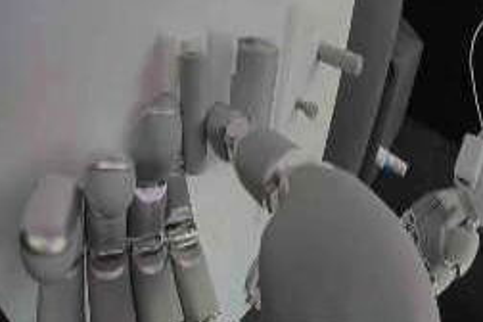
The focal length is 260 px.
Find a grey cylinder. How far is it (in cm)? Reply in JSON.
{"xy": [257, 58], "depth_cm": 13.8}
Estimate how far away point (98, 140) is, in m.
0.117
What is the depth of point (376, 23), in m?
0.390
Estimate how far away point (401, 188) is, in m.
1.819
